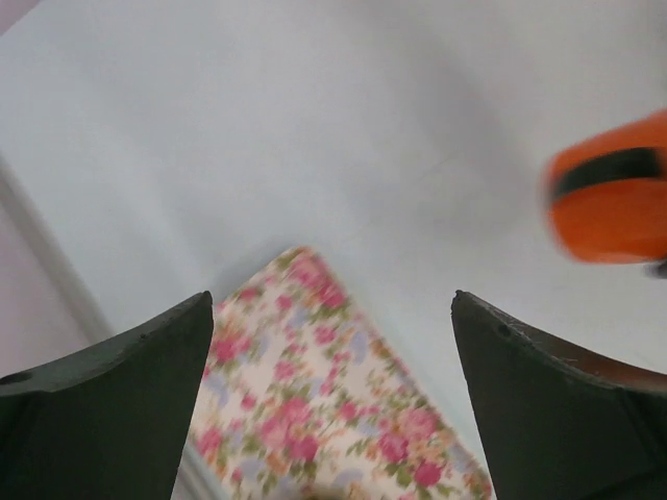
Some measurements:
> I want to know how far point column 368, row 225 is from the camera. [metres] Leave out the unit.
0.387
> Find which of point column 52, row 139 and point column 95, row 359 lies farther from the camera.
point column 52, row 139
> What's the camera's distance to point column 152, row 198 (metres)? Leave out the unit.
0.412
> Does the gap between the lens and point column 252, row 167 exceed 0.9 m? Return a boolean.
false
